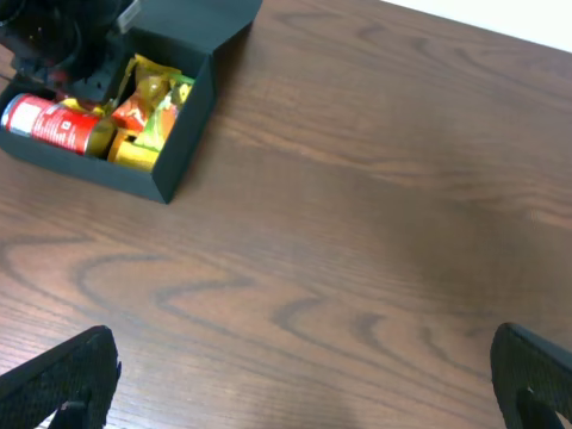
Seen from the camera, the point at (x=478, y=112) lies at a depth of 0.583 m.
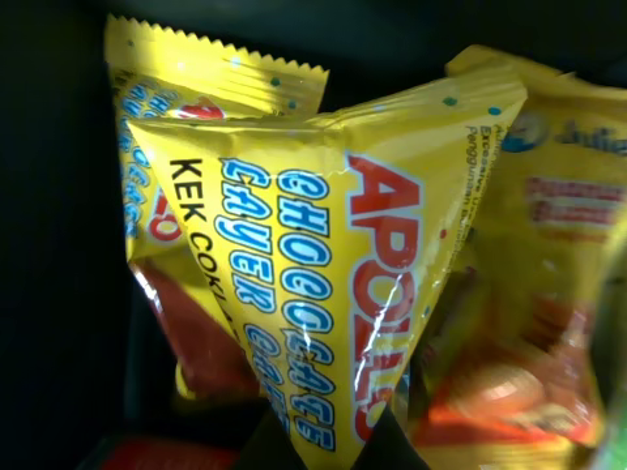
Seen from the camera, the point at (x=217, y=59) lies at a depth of 0.092 m.
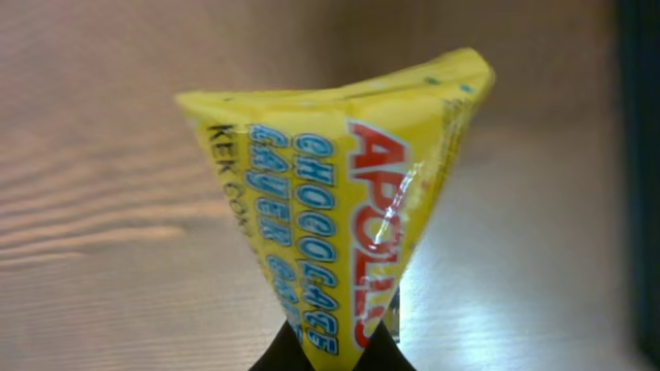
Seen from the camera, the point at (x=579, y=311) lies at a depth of 0.159 m.
